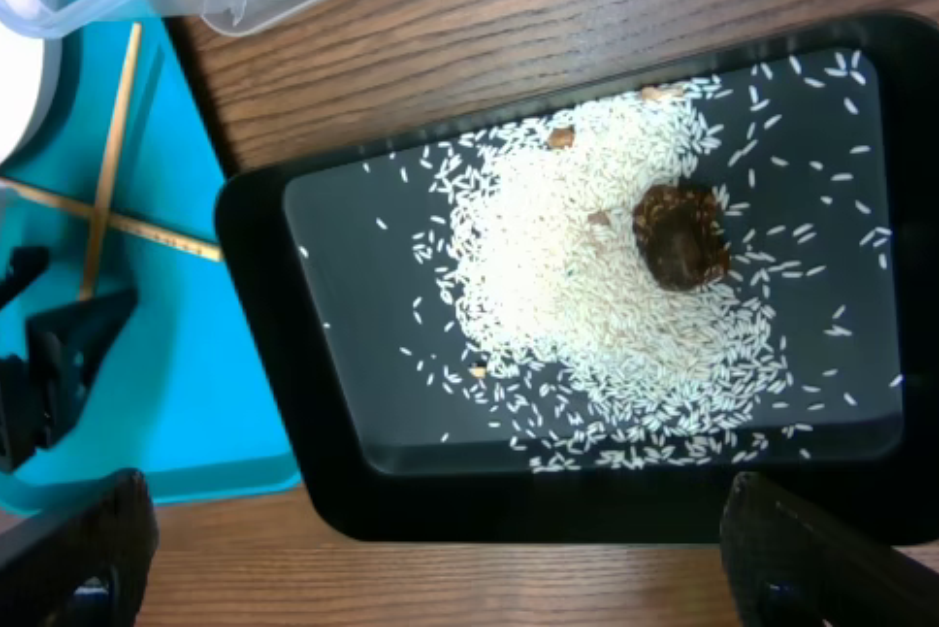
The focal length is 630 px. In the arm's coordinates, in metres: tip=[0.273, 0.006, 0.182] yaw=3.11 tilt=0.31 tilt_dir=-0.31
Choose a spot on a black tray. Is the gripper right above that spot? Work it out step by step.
Black tray: at (903, 490)
Spot straight below the gripper: (567, 214)
Offset right in the picture ≈ 0.137 m
Offset up in the picture ≈ -0.095 m
Picture right, in the arm's axes = (cos(yaw), sin(yaw)) = (cos(3.11), sin(3.11)) = (-1.000, 0.032)
Picture up, in the arm's axes = (-sin(yaw), cos(yaw)) = (-0.032, -1.000)
Move = offset right × picture right + offset up × picture up = 0.137 × (-1.000, 0.032) + (-0.095) × (-0.032, -1.000) = (-0.134, 0.099) m
Target = tip + move = (0.273, 0.006) + (-0.134, 0.099) = (0.139, 0.105) m
Distance to move = √((-0.134)² + 0.099²) = 0.167 m
Lined up (within 0.02 m)? 0.167 ≥ 0.02, so no
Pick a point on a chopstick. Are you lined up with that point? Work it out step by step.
Chopstick: at (97, 230)
Spot straight below the gripper: (567, 214)
Offset right in the picture ≈ -0.252 m
Offset up in the picture ≈ -0.029 m
Picture right, in the arm's axes = (cos(yaw), sin(yaw)) = (cos(3.11), sin(3.11)) = (-1.000, 0.032)
Picture up, in the arm's axes = (-sin(yaw), cos(yaw)) = (-0.032, -1.000)
Move = offset right × picture right + offset up × picture up = -0.252 × (-1.000, 0.032) + (-0.029) × (-0.032, -1.000) = (0.253, 0.021) m
Target = tip + move = (0.273, 0.006) + (0.253, 0.021) = (0.526, 0.027) m
Distance to move = √(0.253² + 0.021²) = 0.254 m
Lined up (within 0.02 m)? 0.254 ≥ 0.02, so no
